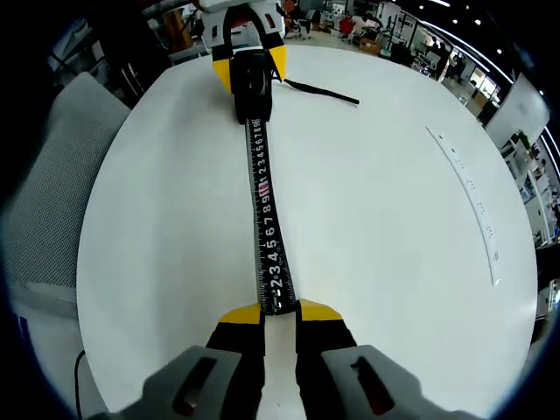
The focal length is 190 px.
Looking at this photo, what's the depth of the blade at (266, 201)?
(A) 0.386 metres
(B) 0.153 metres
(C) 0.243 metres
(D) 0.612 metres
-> B
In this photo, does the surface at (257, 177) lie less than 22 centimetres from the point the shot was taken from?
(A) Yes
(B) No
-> A
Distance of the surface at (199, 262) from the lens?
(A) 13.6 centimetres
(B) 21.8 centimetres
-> A
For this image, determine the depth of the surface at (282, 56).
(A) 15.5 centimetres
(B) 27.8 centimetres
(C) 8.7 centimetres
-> A
